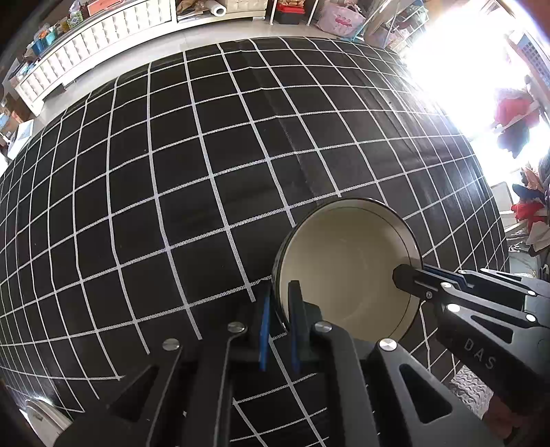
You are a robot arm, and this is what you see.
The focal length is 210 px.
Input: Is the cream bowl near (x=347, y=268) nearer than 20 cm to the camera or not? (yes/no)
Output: Yes.
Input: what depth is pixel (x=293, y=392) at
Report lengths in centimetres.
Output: About 13.8 cm.
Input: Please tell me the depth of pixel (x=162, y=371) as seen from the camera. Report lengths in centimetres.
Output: 4.9 cm, roughly.
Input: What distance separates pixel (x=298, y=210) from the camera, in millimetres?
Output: Maybe 172 mm.
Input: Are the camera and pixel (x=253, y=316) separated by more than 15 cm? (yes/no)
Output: No.
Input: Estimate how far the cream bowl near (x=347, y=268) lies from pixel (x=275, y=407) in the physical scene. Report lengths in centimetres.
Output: Looks like 13.4 cm.
